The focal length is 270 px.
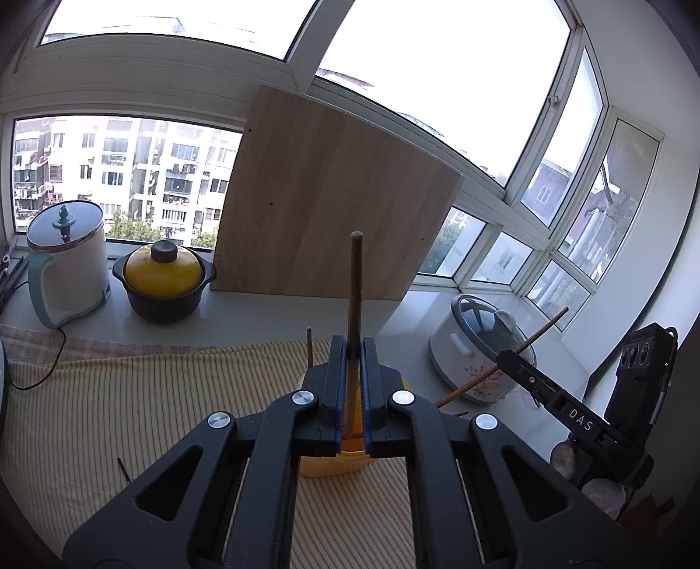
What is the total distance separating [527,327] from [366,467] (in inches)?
46.51

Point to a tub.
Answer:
[332, 464]

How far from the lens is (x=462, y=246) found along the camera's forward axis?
40.17 inches

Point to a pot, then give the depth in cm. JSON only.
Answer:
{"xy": [163, 280], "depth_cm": 35.8}

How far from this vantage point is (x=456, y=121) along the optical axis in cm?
65.0

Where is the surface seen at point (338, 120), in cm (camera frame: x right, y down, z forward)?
(-2.2, -28.6, 43.6)

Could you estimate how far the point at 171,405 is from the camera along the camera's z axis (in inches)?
11.16

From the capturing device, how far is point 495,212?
2.833 feet

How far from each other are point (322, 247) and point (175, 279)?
315 millimetres

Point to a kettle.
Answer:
(65, 267)

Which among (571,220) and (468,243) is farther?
(571,220)

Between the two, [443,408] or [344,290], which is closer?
[443,408]

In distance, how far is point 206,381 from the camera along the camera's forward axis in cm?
34.4

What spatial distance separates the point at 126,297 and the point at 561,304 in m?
2.00

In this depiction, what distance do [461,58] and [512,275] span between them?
1334mm

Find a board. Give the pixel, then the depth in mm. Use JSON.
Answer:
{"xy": [328, 218], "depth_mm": 549}

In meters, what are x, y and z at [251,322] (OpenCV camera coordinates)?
(-0.193, 0.090, 0.497)

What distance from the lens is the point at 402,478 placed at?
0.33 meters

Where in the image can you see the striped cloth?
(131, 394)

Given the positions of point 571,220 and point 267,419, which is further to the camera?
point 571,220

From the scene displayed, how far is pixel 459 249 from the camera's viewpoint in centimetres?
102.9

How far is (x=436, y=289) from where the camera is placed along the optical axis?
1.01 metres
